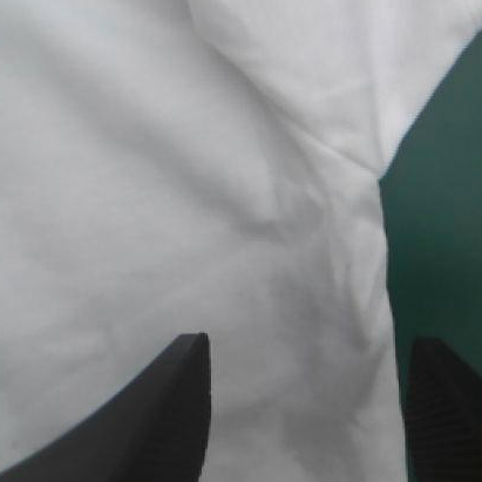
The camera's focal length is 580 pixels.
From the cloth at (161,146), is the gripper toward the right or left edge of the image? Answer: Right
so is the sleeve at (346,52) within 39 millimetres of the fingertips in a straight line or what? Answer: No
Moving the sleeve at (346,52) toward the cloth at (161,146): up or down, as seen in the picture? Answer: Down
